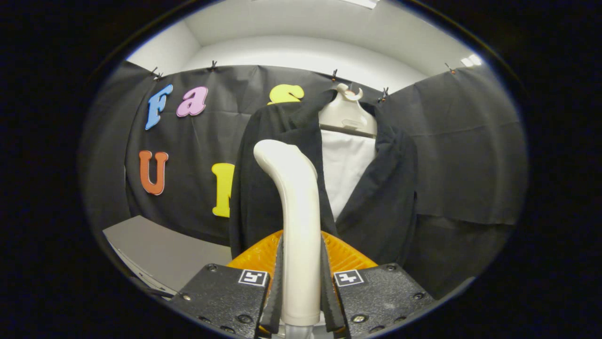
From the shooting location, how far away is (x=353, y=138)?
27.6 centimetres

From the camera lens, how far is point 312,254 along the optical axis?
9.4 centimetres

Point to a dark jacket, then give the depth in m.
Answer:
(381,197), 0.254 m

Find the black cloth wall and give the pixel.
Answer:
(465, 155)

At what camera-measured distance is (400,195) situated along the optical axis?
0.864ft

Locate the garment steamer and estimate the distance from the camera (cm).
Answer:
(294, 221), 10.8 cm

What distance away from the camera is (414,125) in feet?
1.823

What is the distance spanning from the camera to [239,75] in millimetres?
642

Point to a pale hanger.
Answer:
(347, 115)

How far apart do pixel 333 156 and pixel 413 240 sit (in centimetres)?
58.3

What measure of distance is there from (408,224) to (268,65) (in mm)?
1075

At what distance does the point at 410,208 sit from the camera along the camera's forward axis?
26.9cm

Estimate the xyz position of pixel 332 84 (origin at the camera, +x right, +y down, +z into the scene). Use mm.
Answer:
(169, -623, 790)

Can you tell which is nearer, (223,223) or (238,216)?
(238,216)

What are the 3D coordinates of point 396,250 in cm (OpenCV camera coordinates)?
(20.3, 20.1, 24.7)

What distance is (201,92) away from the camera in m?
0.603

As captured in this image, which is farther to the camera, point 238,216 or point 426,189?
point 426,189

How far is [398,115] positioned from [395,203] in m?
0.695

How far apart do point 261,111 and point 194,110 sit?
67.3cm

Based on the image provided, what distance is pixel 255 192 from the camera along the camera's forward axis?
0.236 m

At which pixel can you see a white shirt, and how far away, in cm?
(345, 169), 26.6 cm

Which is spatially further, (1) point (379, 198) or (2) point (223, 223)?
(2) point (223, 223)
